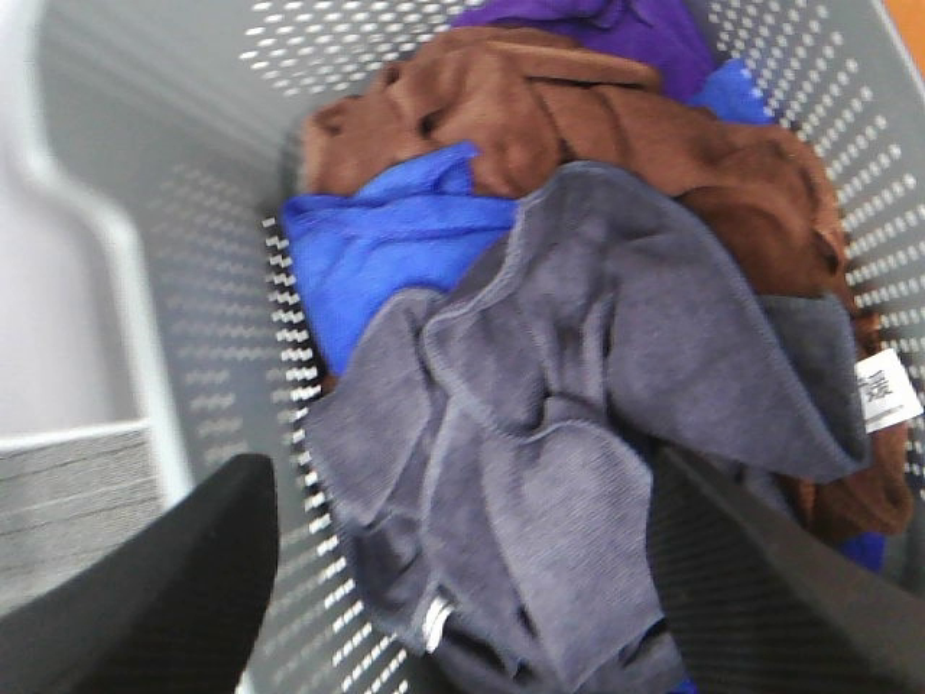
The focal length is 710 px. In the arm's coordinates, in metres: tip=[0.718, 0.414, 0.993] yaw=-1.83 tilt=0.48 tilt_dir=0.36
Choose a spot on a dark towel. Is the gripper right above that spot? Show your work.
Dark towel: at (580, 433)
Spot straight below the gripper: (574, 407)
Offset right in the picture ≈ 0.004 m
Offset up in the picture ≈ -0.009 m
Picture right, in the arm's axes = (cos(yaw), sin(yaw)) = (cos(-1.83), sin(-1.83)) = (-0.256, -0.967)
Picture up, in the arm's axes = (-sin(yaw), cos(yaw)) = (0.967, -0.256)
Move = offset right × picture right + offset up × picture up = 0.004 × (-0.256, -0.967) + (-0.009) × (0.967, -0.256) = (-0.010, -0.002) m
Target = tip + move = (0.718, 0.414) + (-0.010, -0.002) = (0.708, 0.412) m
Distance to move = √((-0.010)² + (-0.002)²) = 0.010 m
Lined up (within 0.02 m)? 0.010 < 0.02, so yes
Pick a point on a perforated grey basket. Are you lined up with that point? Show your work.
Perforated grey basket: at (188, 219)
Spot straight below the gripper: (574, 407)
Offset right in the picture ≈ -0.164 m
Offset up in the picture ≈ 0.076 m
Picture right, in the arm's axes = (cos(yaw), sin(yaw)) = (cos(-1.83), sin(-1.83)) = (-0.256, -0.967)
Picture up, in the arm's axes = (-sin(yaw), cos(yaw)) = (0.967, -0.256)
Move = offset right × picture right + offset up × picture up = -0.164 × (-0.256, -0.967) + 0.076 × (0.967, -0.256) = (0.115, 0.139) m
Target = tip + move = (0.718, 0.414) + (0.115, 0.139) = (0.833, 0.553) m
Distance to move = √(0.115² + 0.139²) = 0.180 m
Lined up (within 0.02 m)? 0.180 ≥ 0.02, so no
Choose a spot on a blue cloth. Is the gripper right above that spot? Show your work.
Blue cloth: at (389, 246)
Spot straight below the gripper: (574, 407)
Offset right in the picture ≈ -0.089 m
Offset up in the picture ≈ 0.070 m
Picture right, in the arm's axes = (cos(yaw), sin(yaw)) = (cos(-1.83), sin(-1.83)) = (-0.256, -0.967)
Picture up, in the arm's axes = (-sin(yaw), cos(yaw)) = (0.967, -0.256)
Move = offset right × picture right + offset up × picture up = -0.089 × (-0.256, -0.967) + 0.070 × (0.967, -0.256) = (0.090, 0.068) m
Target = tip + move = (0.718, 0.414) + (0.090, 0.068) = (0.808, 0.482) m
Distance to move = √(0.090² + 0.068²) = 0.113 m
Lined up (within 0.02 m)? 0.113 ≥ 0.02, so no
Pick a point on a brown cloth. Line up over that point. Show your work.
Brown cloth: at (580, 116)
Spot straight below the gripper: (574, 407)
Offset right in the picture ≈ -0.003 m
Offset up in the picture ≈ 0.129 m
Picture right, in the arm's axes = (cos(yaw), sin(yaw)) = (cos(-1.83), sin(-1.83)) = (-0.256, -0.967)
Picture up, in the arm's axes = (-sin(yaw), cos(yaw)) = (0.967, -0.256)
Move = offset right × picture right + offset up × picture up = -0.003 × (-0.256, -0.967) + 0.129 × (0.967, -0.256) = (0.126, -0.030) m
Target = tip + move = (0.718, 0.414) + (0.126, -0.030) = (0.844, 0.384) m
Distance to move = √(0.126² + (-0.030)²) = 0.130 m
Already lined up (within 0.02 m)? 0.130 ≥ 0.02, so no
